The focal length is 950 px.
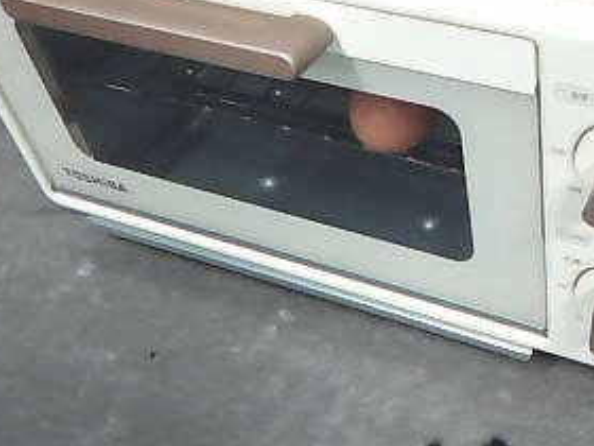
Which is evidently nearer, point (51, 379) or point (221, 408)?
point (221, 408)

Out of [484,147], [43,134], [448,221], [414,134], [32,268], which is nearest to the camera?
[484,147]

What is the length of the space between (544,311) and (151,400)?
0.655 ft

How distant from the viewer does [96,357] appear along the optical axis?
1.684ft

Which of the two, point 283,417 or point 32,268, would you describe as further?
point 32,268

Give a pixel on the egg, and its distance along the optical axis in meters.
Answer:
(385, 122), 0.403 meters

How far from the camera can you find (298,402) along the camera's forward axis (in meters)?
0.466

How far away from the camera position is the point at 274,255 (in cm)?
49.2

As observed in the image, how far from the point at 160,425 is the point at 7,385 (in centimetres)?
8.9

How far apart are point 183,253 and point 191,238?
1.02 inches

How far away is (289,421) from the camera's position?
46.0 centimetres

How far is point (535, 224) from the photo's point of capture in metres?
0.370

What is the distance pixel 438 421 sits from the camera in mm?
441

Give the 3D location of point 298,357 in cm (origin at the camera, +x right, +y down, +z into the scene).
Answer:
(0.1, 6.8, 48.5)

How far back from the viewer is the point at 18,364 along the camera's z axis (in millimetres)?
520

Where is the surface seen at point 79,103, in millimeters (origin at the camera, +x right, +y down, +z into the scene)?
(-111, -62, 529)

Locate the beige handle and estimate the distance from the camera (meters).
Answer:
(170, 24), 0.367 meters

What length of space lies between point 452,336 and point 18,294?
247mm

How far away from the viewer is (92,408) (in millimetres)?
490
